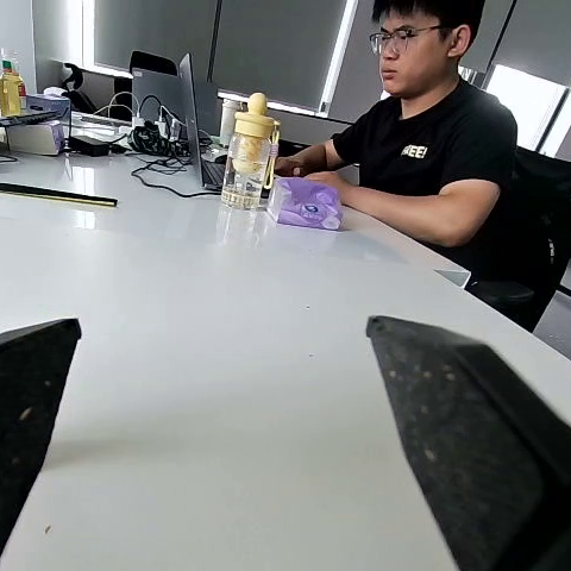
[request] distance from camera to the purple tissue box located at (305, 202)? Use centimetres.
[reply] It's about 64 cm away.
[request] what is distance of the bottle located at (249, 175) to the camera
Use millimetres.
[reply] Its depth is about 652 mm.
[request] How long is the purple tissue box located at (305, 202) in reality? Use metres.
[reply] Best guess, 0.13 m.
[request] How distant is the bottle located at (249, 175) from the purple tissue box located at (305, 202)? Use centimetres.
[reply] That's roughly 11 cm.
